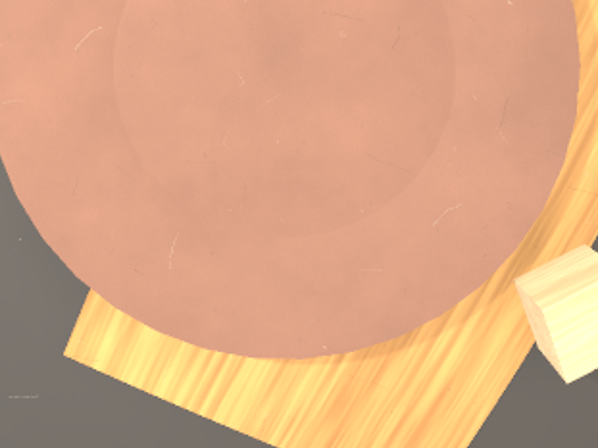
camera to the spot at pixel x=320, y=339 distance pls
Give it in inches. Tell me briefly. The spot at pixel x=320, y=339 sits 13.6 inches from the camera.
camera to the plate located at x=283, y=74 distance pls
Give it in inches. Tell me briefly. The plate located at x=283, y=74 sits 12.8 inches from the camera.
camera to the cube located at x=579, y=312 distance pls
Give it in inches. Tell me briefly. The cube located at x=579, y=312 sits 12.6 inches from the camera.
